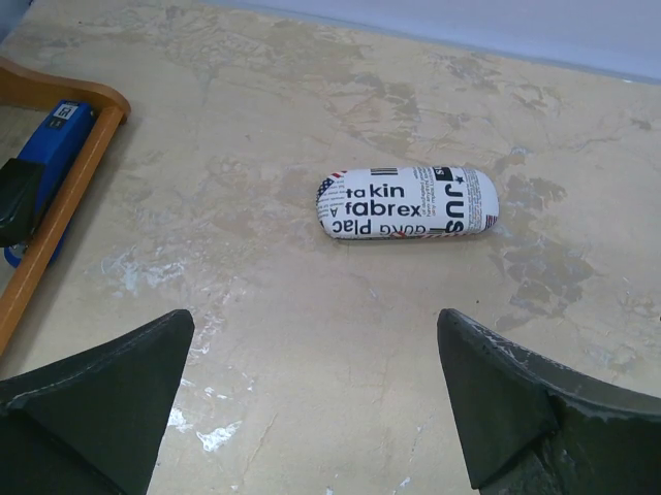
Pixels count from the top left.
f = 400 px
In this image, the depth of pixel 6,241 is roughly 29 centimetres.
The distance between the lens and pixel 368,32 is 47 centimetres.
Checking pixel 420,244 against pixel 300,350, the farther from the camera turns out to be pixel 420,244.
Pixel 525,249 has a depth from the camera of 37 centimetres.
